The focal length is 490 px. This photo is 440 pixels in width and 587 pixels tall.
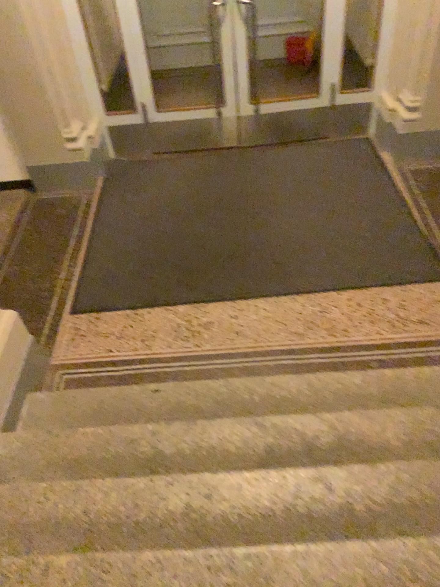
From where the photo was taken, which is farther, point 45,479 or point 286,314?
point 286,314

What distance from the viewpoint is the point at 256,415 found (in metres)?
2.37

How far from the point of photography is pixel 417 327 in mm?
2896

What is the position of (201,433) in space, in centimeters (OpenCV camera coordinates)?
(-8, 68, 226)

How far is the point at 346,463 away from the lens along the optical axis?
6.54 feet

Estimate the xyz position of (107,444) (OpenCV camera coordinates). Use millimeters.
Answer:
(-510, 722, 2234)

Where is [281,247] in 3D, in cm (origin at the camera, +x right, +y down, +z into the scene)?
(46, -29, 354)

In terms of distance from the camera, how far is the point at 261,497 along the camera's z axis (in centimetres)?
181

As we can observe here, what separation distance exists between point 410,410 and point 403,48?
3082 mm

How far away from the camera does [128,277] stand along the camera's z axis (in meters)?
3.47

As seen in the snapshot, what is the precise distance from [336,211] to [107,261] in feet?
5.93

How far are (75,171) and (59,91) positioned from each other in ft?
2.28

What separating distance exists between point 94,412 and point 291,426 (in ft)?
3.29

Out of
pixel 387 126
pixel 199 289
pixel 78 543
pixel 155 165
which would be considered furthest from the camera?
pixel 155 165

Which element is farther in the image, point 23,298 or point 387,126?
point 387,126

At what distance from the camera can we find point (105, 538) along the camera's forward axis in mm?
1743

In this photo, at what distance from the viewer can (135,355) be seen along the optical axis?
117 inches

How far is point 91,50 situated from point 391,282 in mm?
3025

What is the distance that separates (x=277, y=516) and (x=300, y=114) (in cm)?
366

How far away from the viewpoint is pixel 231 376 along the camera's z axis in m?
2.73

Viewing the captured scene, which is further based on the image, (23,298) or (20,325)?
(23,298)

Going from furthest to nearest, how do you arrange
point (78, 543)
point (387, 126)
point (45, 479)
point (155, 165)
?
1. point (155, 165)
2. point (387, 126)
3. point (45, 479)
4. point (78, 543)

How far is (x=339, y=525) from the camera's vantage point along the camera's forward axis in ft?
5.56
